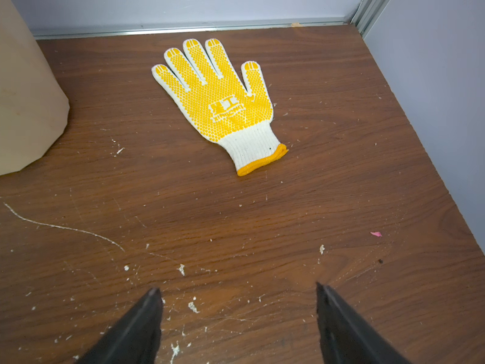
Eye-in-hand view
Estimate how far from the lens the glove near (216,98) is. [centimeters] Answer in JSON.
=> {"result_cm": 29.4}
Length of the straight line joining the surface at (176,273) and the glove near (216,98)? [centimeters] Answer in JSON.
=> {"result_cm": 22.3}
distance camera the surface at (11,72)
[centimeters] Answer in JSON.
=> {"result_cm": 16.4}
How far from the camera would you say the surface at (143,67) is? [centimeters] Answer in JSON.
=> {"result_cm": 30.1}
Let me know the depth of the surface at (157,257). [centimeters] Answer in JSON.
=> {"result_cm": 21.7}
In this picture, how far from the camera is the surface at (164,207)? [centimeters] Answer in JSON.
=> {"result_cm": 23.7}
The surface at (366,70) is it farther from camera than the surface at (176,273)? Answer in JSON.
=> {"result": true}
